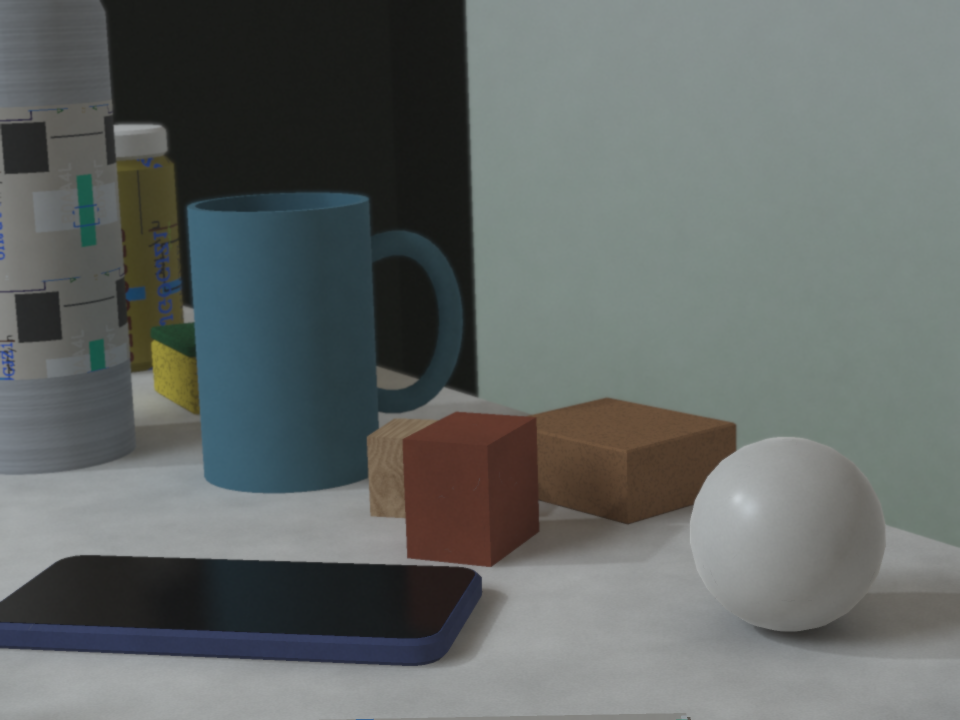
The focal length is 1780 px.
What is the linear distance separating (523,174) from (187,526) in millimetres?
747

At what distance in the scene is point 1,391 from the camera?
2.388 feet

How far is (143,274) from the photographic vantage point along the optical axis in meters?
0.927

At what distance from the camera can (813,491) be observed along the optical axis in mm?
499

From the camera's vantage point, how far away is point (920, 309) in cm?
102.5

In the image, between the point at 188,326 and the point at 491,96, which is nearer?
the point at 188,326

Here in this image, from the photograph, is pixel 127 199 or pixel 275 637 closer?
pixel 275 637

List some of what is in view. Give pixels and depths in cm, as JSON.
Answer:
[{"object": "mug", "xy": [299, 337], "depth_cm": 68.2}, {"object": "box", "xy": [627, 458], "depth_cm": 63.1}]

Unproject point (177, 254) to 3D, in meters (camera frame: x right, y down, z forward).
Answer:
(-0.162, -0.056, 0.951)

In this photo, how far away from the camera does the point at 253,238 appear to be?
674 mm

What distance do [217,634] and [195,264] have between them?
217mm

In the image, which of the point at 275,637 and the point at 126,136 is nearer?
the point at 275,637

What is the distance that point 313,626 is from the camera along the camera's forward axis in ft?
1.697

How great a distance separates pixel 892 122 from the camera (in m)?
1.025

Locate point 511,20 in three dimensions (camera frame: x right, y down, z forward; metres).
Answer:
(0.024, -0.256, 1.344)

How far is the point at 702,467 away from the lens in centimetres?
65.8

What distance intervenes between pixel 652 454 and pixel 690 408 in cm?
58.6

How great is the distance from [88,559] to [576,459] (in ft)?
0.586
